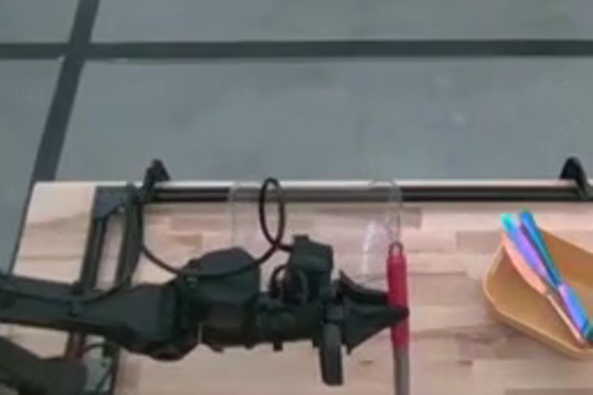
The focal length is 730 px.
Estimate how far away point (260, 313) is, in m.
0.76
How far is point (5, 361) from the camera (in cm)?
81.9
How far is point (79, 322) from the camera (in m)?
0.71
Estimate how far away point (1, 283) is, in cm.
68.6
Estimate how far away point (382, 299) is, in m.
0.80
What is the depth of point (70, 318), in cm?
70.5
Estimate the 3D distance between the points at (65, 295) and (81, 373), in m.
0.26
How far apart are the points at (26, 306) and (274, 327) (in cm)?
23.4
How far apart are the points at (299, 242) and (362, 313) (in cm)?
9.7
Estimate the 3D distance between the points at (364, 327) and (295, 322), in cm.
7.4
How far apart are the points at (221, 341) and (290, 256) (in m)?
0.11
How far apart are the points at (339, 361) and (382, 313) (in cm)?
9.0
